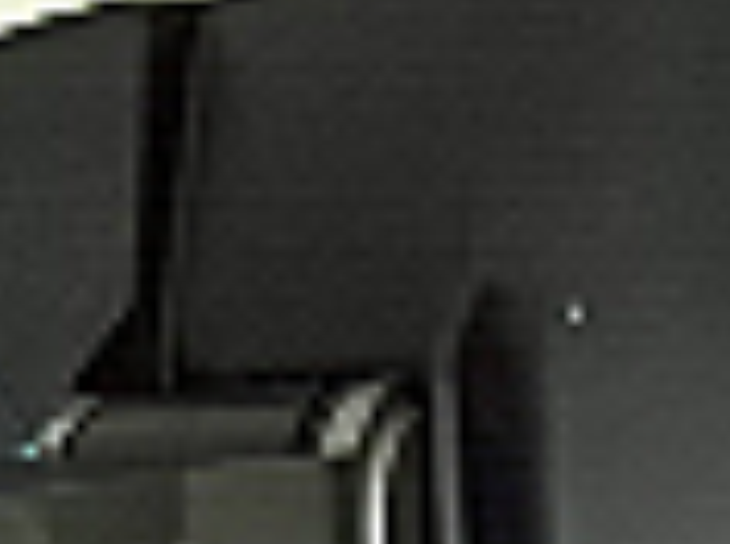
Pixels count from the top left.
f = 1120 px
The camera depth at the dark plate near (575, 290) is forty-eight centimetres.
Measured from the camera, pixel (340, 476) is forty-two centimetres away.
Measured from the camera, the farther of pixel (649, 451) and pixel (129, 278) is pixel (129, 278).
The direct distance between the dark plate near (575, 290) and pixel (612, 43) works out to eleven centimetres.
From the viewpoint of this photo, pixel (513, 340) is forty-nine centimetres away.
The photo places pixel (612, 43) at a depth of forty-nine centimetres.
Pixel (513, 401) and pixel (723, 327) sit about nine centimetres from each other.
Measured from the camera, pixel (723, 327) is forty-six centimetres away.
